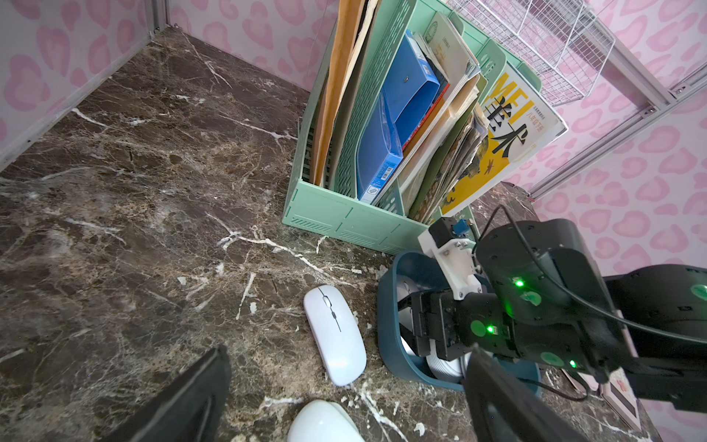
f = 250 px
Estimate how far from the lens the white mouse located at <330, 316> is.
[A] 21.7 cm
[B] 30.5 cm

[B] 30.5 cm

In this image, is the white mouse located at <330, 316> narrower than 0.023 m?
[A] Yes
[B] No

[B] No

